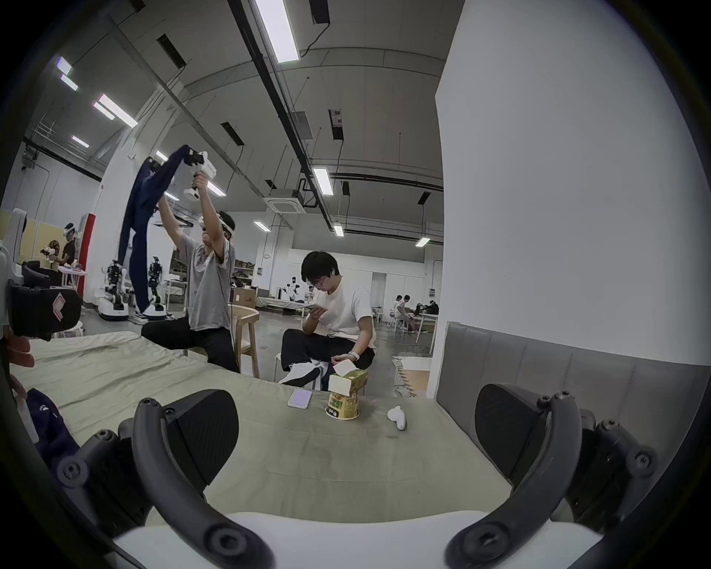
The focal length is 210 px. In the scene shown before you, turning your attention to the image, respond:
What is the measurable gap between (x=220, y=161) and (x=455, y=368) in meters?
8.69

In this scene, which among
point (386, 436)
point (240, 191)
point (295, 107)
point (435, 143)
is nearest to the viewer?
point (386, 436)

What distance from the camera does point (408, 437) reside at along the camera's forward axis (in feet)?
1.86

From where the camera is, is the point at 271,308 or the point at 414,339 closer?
the point at 414,339

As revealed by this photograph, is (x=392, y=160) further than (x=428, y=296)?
No

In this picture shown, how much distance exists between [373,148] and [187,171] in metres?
7.42

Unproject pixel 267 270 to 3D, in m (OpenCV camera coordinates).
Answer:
(-3.940, -0.651, 8.896)

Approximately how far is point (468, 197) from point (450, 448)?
3.989 ft

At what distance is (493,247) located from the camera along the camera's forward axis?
781 mm

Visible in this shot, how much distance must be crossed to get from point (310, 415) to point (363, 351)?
545 mm

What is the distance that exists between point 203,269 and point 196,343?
0.48 metres

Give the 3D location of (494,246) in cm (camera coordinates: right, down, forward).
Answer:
(60.1, -16.6, 77.7)

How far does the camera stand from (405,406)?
0.80 metres

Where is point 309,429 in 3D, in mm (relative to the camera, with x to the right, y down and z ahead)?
(-150, 463, 565)

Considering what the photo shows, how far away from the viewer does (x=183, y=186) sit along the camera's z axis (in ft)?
22.79

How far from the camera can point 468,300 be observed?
38.42 inches

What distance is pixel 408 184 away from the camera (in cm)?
460.1

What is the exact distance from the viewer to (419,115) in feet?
12.68

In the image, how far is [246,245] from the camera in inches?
354.15

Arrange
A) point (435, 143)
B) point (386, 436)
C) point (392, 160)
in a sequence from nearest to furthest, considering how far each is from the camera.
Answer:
1. point (386, 436)
2. point (435, 143)
3. point (392, 160)

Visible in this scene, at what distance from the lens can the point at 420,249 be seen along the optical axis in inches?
357.08

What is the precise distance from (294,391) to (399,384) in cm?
170.4

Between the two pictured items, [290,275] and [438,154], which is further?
[290,275]
